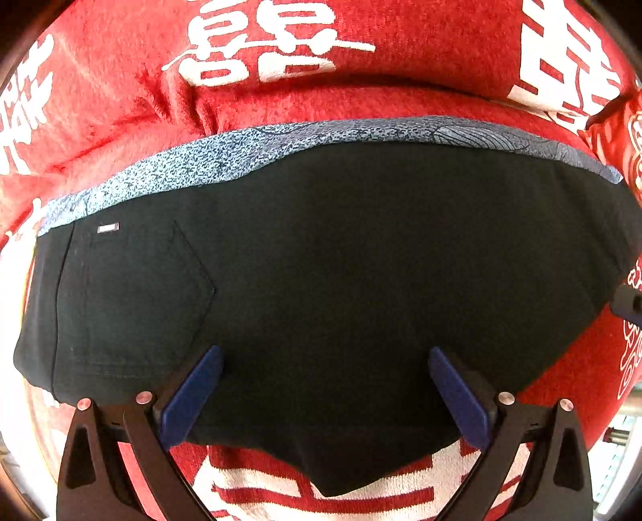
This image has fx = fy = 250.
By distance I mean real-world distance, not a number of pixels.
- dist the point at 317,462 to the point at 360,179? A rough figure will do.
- Roughly 16cm.
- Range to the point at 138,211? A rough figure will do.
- Estimated at 14cm.
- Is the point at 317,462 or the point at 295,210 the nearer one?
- Should be the point at 317,462.
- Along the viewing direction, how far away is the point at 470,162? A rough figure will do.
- Maybe 14cm.
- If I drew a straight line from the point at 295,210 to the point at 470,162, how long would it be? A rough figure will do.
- They're about 13cm apart.
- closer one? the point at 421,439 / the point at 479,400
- That's the point at 479,400.
